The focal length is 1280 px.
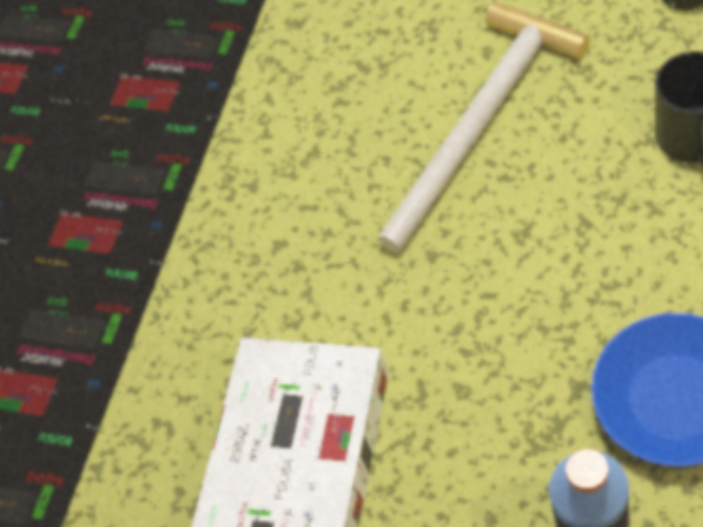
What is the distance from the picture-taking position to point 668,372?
3.632 ft

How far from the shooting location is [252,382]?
1.135 meters

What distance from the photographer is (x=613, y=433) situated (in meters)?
1.067

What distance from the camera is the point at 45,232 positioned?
2.551 m

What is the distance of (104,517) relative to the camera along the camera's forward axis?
45.21 inches

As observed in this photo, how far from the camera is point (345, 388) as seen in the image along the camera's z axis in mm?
1113

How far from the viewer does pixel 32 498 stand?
224.9 centimetres

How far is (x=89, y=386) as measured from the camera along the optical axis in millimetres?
2346
